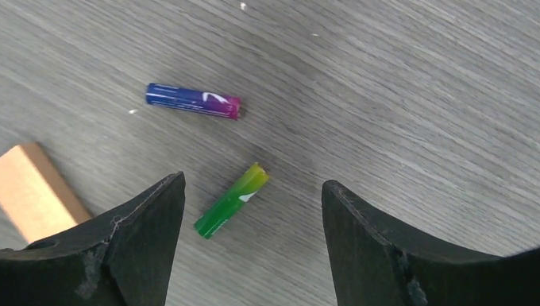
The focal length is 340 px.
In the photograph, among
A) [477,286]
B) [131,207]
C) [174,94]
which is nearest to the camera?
[477,286]

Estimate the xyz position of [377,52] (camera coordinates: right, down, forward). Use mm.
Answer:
(51, -48, 163)

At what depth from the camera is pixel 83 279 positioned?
2.53 inches

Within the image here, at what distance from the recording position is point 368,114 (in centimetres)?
16.6

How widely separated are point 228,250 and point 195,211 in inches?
1.00

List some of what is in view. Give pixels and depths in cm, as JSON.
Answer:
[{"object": "orange block", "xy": [31, 191], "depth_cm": 15.5}, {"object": "bluish-purple battery", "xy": [194, 102], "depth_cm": 15.4}, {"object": "green battery", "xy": [232, 201], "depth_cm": 16.0}]

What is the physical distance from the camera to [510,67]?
16.4 centimetres

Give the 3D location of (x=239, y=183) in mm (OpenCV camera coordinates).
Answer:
(-15, 14, 161)

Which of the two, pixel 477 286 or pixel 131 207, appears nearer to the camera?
pixel 477 286

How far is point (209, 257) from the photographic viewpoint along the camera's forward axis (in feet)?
0.564

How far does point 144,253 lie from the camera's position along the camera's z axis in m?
0.099

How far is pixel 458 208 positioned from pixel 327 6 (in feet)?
0.382

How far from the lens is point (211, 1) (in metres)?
0.160

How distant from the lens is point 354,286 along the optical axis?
0.101m

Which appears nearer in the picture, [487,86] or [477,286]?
[477,286]

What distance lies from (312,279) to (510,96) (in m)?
0.130

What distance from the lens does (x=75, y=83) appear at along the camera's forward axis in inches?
6.41
